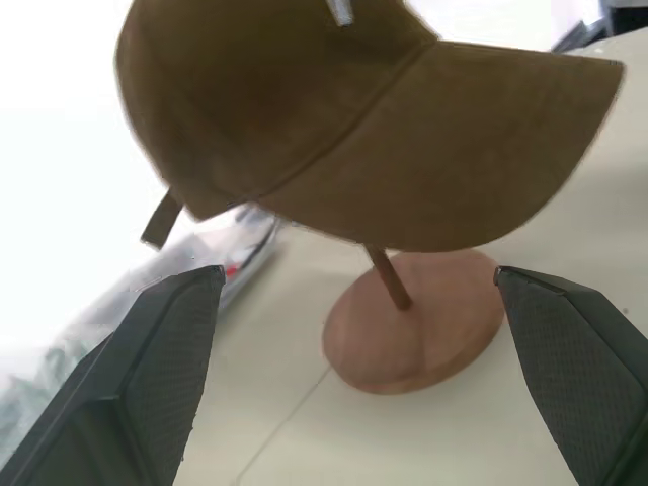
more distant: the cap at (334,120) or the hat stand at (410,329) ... the hat stand
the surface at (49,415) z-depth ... 5.7 centimetres
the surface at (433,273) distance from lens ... 31.7 centimetres
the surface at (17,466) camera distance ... 5.1 centimetres
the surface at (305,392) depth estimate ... 30.9 centimetres
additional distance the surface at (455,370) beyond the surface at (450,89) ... 7.7 centimetres
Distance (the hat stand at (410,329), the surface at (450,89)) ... 16.9 centimetres
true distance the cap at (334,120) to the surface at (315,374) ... 21.7 centimetres
